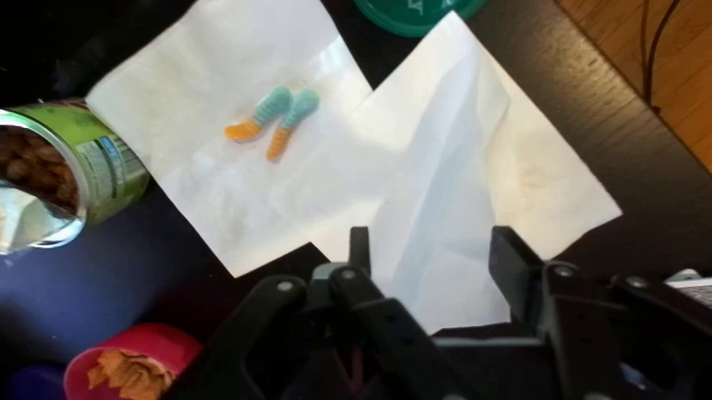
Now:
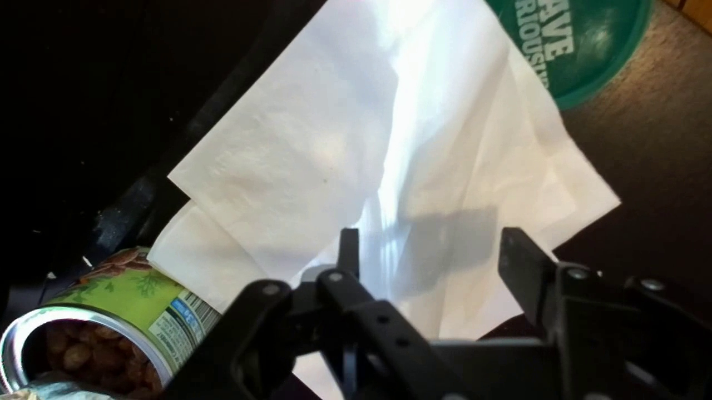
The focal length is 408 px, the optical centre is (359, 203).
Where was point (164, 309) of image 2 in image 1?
[93, 139]
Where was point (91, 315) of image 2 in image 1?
[30, 124]
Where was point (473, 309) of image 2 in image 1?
[346, 199]
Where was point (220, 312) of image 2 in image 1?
[143, 162]
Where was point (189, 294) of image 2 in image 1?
[117, 138]
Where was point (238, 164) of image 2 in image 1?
[174, 39]
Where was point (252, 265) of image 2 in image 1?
[175, 128]
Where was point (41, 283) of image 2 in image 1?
hidden
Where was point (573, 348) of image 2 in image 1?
on the gripper
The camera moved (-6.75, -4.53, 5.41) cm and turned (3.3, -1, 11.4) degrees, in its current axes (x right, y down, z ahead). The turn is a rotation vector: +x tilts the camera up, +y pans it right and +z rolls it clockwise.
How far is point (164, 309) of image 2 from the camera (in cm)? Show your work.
Match in image 1: (93, 139)
Lens distortion: small
Without the rotation = (93, 139) rotated by (-3.3, 1, -11.4) degrees = (99, 215)
Shift in y = 215 - 309 = -94 px
Pixels from centre = 215 - 203 = 12 px
Depth = (focal length * move down - pixels from centre * move ahead) / shift = (408 * (-4.53) - 12 * 5.41) / (-94) = (-1848.24 - 64.92) / (-94) = -1913.16 / (-94) = 20.4 cm
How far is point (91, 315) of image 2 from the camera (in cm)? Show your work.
Match in image 1: (30, 124)
Lens distortion: small
Without the rotation = (30, 124) rotated by (-3.3, 1, -11.4) degrees = (36, 213)
Shift in y = 213 - 315 = -102 px
Pixels from centre = 213 - 203 = 10 px
Depth = (focal length * move down - pixels from centre * move ahead) / shift = (408 * (-4.53) - 10 * 5.41) / (-102) = (-1848.24 - 54.1) / (-102) = -1902.34 / (-102) = 18.7 cm
